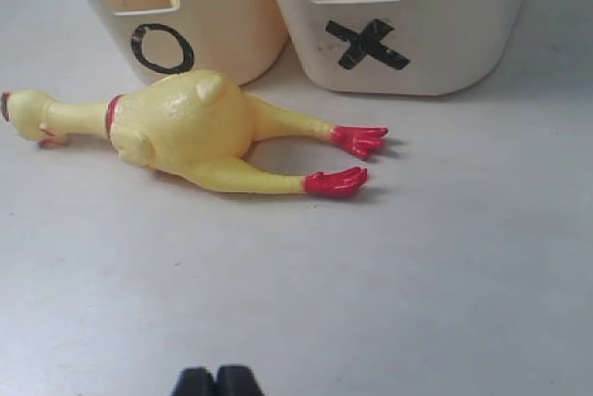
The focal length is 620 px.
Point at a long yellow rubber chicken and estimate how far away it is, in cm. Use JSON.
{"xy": [186, 127], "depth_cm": 46.0}
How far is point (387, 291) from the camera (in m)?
0.39
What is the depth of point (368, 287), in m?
0.40
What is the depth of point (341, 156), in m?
0.47
